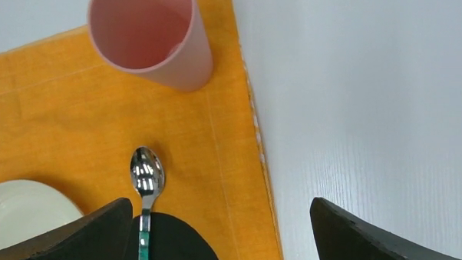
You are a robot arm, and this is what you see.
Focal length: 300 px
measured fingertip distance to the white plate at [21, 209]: 13.9 inches
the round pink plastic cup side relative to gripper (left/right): Left
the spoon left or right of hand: Left
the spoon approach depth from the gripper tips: 4.9 inches
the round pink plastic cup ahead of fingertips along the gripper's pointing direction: 8.0 inches
